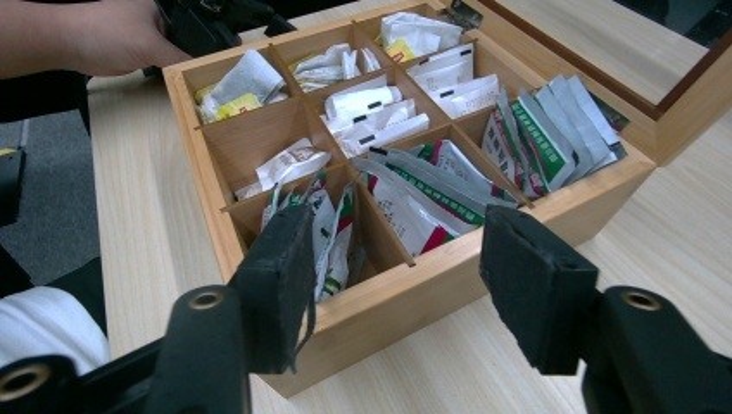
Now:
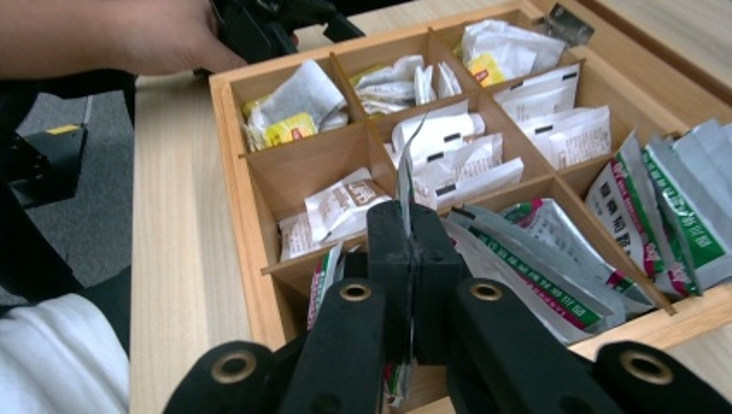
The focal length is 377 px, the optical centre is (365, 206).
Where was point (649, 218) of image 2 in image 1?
[516, 144]
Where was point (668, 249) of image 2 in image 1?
[527, 164]
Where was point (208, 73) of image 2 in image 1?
[159, 68]
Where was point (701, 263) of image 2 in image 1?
[554, 173]
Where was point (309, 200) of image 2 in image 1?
[260, 169]
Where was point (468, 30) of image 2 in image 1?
[385, 20]
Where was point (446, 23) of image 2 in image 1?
[367, 16]
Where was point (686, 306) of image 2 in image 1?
[541, 202]
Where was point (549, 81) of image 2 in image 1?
[450, 57]
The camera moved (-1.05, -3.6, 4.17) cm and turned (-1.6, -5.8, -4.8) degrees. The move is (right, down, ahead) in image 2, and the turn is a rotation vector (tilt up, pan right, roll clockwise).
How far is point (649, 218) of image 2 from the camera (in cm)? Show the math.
In image 1: (516, 144)
Lens distortion: small
Without the rotation = (516, 144) rotated by (1.6, 5.8, 4.8) degrees = (569, 145)
Disparity in x = 569 - 649 = -80 px
Pixels from centre = 569 - 365 = 204 px
Depth = (focal length * move right - pixels from centre * move ahead) / disparity = (377 * (-1.05) - 204 * 4.17) / (-80) = (-395.85 - 850.68) / (-80) = -1246.53 / (-80) = 15.6 cm
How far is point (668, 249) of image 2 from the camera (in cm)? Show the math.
In image 1: (527, 164)
Lens distortion: small
Without the rotation = (527, 164) rotated by (1.6, 5.8, 4.8) degrees = (579, 167)
Disparity in x = 579 - 668 = -89 px
Pixels from centre = 579 - 365 = 214 px
Depth = (focal length * move right - pixels from centre * move ahead) / disparity = (377 * (-1.05) - 214 * 4.17) / (-89) = (-395.85 - 892.38) / (-89) = -1288.23 / (-89) = 14.5 cm
